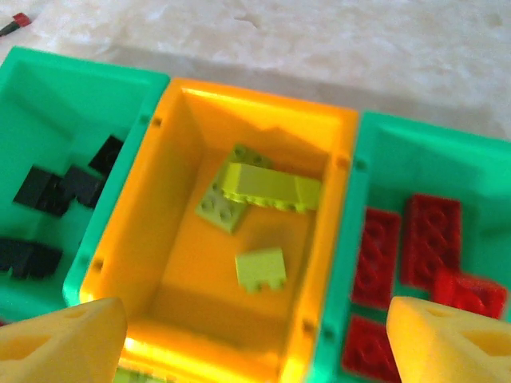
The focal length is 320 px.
How far is the orange bin at [180, 239] from the end of the gripper fingers? Round it. Don't use digits.
Sixteen centimetres.
Estimate the straight-line distance from the gripper tips to the teal bin at [479, 171]. Round it. Don't use digits.
Eighteen centimetres.
The small lime brick at [261, 270]: still ahead of the fingertips after they advance 6 centimetres in the direction they face? Reply YES or NO.
YES.
Please check if the fingers are aligned to the small lime brick at [261, 270] within 3.8 centimetres. Reply YES or NO.
NO.
